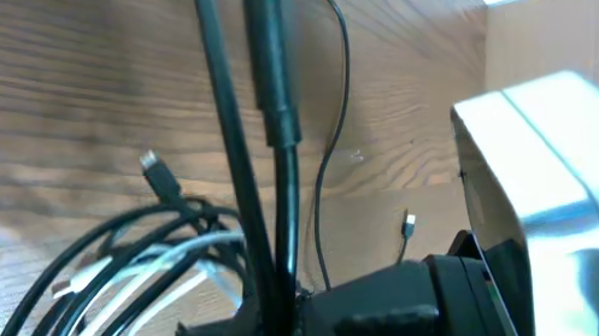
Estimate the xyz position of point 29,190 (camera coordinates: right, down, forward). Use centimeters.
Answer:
(-15.2, 1.3, 21.0)

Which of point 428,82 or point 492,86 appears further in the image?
point 492,86

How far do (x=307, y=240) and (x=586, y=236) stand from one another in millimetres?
356

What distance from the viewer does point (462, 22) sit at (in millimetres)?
710

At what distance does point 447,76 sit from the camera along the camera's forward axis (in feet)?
2.189

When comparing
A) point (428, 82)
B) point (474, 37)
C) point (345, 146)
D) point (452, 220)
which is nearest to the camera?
point (345, 146)

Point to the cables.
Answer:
(118, 277)

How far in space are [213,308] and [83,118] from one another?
0.581 feet

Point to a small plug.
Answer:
(157, 177)

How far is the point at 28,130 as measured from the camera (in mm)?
209

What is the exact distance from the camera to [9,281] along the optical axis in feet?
0.666

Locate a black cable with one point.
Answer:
(233, 145)

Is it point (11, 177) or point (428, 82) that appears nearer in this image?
point (11, 177)

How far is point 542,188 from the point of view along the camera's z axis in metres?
0.059

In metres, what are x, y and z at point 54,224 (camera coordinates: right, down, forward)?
(-0.144, 0.033, 0.220)

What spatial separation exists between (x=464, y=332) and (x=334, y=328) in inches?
1.35

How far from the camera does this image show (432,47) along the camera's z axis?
2.023 feet

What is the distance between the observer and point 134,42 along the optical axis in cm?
25.5

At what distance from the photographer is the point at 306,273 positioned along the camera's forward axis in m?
0.401

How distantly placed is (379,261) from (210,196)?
291 millimetres
